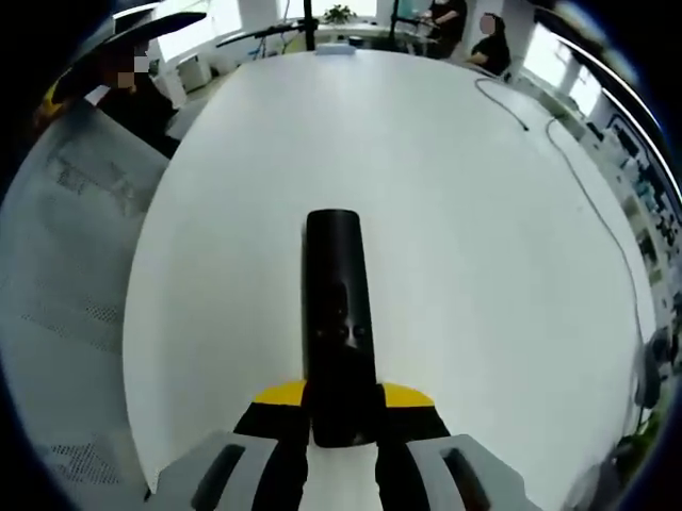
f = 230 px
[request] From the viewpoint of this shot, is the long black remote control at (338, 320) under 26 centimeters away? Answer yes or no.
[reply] Yes
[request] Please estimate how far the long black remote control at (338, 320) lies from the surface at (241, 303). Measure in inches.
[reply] 2.8 inches
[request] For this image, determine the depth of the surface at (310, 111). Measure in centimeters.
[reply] 23.5 centimeters
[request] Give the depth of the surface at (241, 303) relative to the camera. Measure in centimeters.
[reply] 14.3 centimeters
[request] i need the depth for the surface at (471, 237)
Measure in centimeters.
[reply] 16.3 centimeters
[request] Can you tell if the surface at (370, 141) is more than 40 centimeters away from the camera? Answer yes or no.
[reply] No
